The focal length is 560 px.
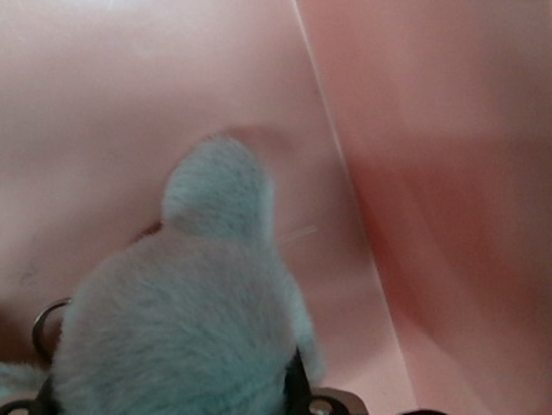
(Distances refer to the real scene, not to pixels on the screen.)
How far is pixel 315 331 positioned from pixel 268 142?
0.225 feet

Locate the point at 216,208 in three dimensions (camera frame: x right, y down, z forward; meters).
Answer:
(-0.017, 0.000, 0.152)

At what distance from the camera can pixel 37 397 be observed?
125 millimetres

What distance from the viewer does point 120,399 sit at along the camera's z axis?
114mm

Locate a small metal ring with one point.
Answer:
(49,322)

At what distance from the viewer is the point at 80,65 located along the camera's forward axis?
147mm

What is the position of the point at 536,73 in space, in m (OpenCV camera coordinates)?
(0.035, -0.018, 0.078)

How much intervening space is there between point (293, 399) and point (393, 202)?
5.7 cm

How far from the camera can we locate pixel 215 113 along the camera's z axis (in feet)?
0.526

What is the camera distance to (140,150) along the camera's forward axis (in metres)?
0.160

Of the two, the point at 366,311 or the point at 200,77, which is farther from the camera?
the point at 366,311

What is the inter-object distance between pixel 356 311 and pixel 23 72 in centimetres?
13.0

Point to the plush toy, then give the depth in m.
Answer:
[173,314], 0.124 m

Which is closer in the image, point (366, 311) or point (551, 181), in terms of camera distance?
point (551, 181)

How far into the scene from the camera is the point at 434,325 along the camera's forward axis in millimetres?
160

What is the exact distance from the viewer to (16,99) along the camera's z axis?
147 millimetres

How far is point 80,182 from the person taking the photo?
0.159 metres

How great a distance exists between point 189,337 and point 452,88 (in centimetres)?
7.3

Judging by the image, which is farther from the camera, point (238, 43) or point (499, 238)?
point (238, 43)
